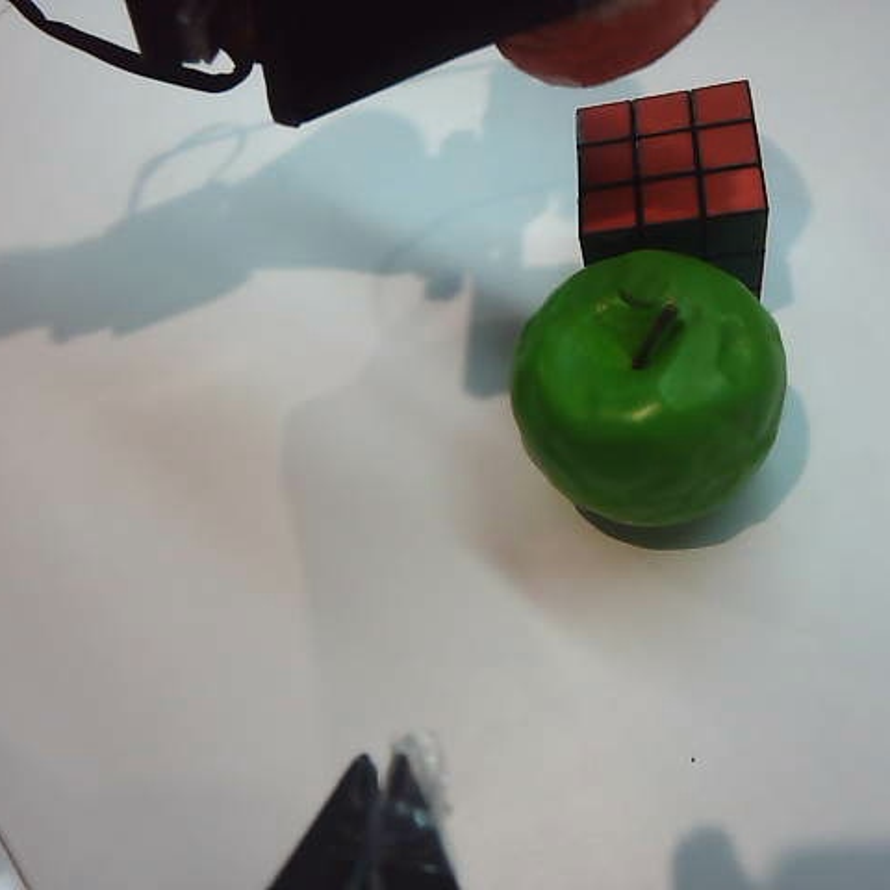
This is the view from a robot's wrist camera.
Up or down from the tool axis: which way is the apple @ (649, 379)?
down
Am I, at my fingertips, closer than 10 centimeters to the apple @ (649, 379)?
no
